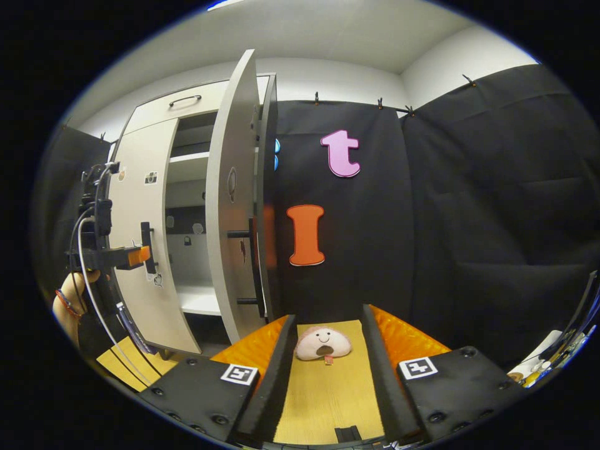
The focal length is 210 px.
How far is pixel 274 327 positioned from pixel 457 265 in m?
0.476

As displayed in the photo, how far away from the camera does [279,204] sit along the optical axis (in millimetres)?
455

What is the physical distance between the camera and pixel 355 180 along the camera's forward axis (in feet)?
1.564

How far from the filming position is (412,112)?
1.478 ft

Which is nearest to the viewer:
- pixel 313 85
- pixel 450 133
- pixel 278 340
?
pixel 278 340

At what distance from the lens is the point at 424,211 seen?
18.32 inches

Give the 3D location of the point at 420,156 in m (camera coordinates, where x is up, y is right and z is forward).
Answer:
(0.222, 0.329, 0.453)

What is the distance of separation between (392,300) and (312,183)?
0.433m

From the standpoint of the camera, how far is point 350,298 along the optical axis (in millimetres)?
480

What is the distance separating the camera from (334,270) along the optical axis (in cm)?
47.7

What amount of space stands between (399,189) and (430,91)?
2.027 feet

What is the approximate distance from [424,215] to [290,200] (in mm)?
358

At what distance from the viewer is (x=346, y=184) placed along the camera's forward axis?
0.475m

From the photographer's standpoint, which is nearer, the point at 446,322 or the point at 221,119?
the point at 221,119

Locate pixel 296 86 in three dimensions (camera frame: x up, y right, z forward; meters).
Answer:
(0.592, -0.035, 0.586)

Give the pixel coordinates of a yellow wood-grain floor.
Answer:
(324, 393)

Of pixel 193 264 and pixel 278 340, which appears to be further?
pixel 193 264

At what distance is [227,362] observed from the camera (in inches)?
2.89
